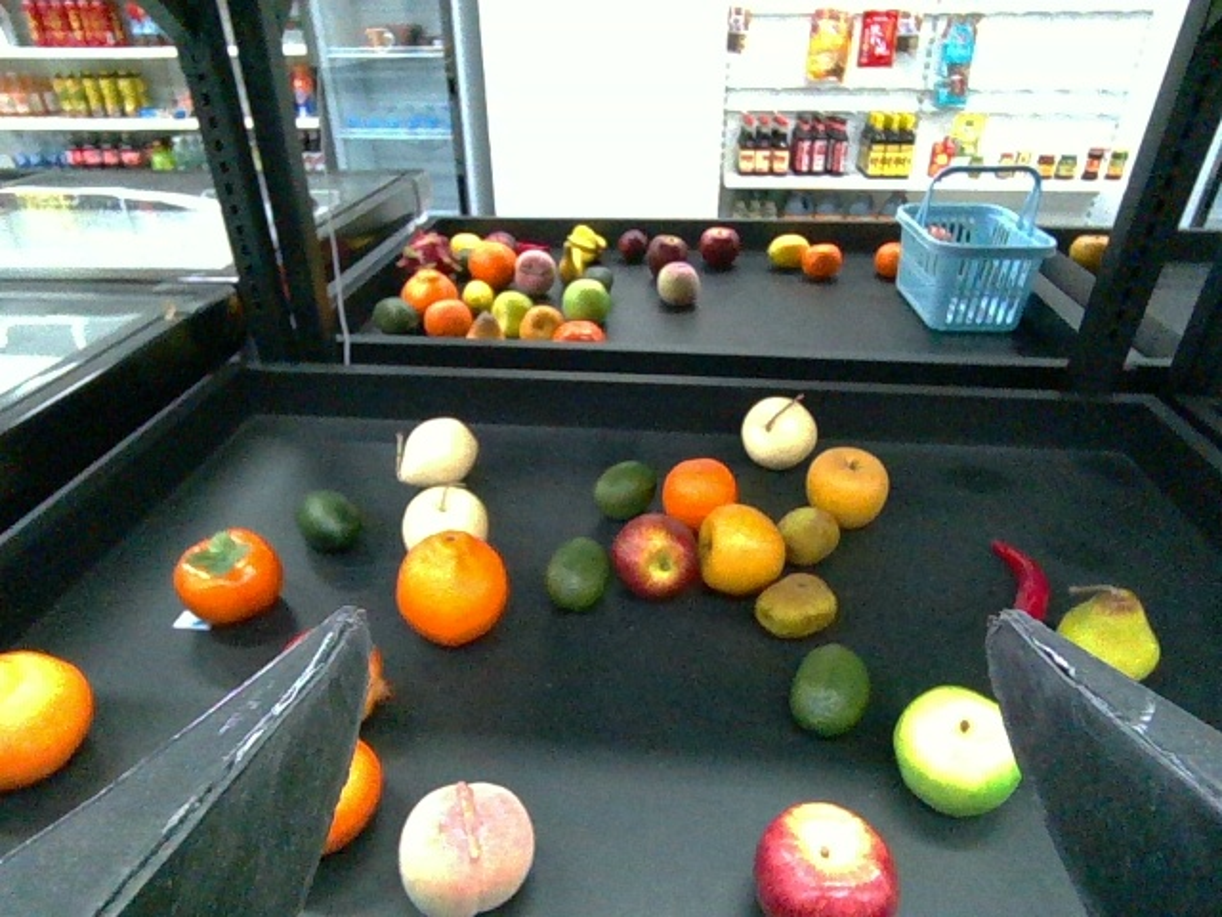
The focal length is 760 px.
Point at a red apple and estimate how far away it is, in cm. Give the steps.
Location: (825, 864)
Edges: (755, 859), (892, 859)
Size in pixels = 892 − 755 = 137 px
True size ≈ 7.8 cm
Depth = focal length × true size ÷ size in pixels = 760 × 7.8 ÷ 137 = 43.3 cm
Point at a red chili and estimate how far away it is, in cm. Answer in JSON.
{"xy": [1033, 583], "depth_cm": 70.8}
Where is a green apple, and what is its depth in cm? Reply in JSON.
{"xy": [957, 763], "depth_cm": 49.5}
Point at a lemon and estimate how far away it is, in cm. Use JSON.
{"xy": [787, 249], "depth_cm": 158.0}
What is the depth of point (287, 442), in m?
0.967
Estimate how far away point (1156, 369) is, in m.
1.041
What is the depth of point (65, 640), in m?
0.674
